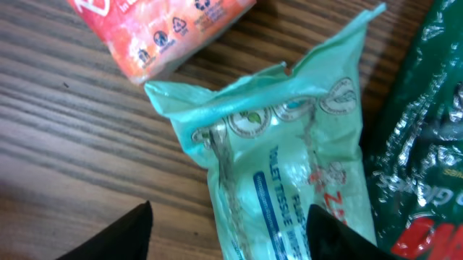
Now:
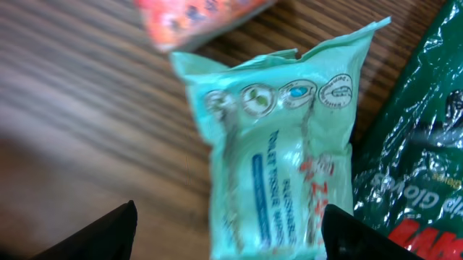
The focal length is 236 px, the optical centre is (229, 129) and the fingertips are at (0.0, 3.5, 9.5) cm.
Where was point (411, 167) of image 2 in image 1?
[420, 164]
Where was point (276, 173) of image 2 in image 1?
[283, 189]
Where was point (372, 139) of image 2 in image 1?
[375, 140]
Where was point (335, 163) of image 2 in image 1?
[346, 170]
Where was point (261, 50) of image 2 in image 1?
[245, 60]
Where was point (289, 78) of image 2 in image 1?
[283, 97]
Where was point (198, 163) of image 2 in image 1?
[194, 184]
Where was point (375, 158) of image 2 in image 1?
[380, 159]
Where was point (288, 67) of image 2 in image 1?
[279, 86]
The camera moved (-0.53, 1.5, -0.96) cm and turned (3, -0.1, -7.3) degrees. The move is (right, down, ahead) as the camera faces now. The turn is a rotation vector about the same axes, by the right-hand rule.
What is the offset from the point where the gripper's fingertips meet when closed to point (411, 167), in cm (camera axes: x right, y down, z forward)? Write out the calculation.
In image 1: (420, 164)
Lens distortion: small
Without the rotation = (420, 164) rotated by (-3, 0.1, 7.3) degrees = (416, 201)
Parallax in y = 201 - 167 = 34 px
Pixels from centre = 201 - 129 = 72 px
Depth = (focal length * move down - pixels from centre * move ahead) / parallax = (236 * 1.5 - 72 * (-0.96)) / 34 = (354 - (-69.12)) / 34 = 423.12 / 34 = 12.4 cm
Right of the camera = (x - centre x) * depth / focal length = (411 - 229) * 12.4 / 236 = 9.6 cm
Down from the camera = (y - centre y) * depth / focal length = (167 - 129) * 12.4 / 236 = 2.0 cm
Offset = (right, down, depth) - fingertips = (9.6, 2.0, 12.4) - (0.0, 3.5, 9.5) = (9.6, -1.5, 2.9) cm
Would the fingertips close on that exact spot? no
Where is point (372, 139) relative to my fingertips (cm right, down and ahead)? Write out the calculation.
In image 1: (375, 140)
Lens distortion: small
Without the rotation = (375, 140) rotated by (-3, 0.1, 7.3) degrees = (373, 171)
Parallax in y = 171 - 139 = 32 px
Pixels from centre = 171 - 129 = 42 px
Depth = (focal length * move down - pixels from centre * move ahead) / parallax = (236 * 1.5 - 42 * (-0.96)) / 32 = (354 - (-40.32)) / 32 = 394.32 / 32 = 12.3 cm
Right of the camera = (x - centre x) * depth / focal length = (372 - 229) * 12.3 / 236 = 7.5 cm
Down from the camera = (y - centre y) * depth / focal length = (139 - 129) * 12.3 / 236 = 0.5 cm
Offset = (right, down, depth) - fingertips = (7.5, 0.5, 12.3) - (0.0, 3.5, 9.5) = (7.5, -3.0, 2.8) cm
Would the fingertips close on that exact spot? no
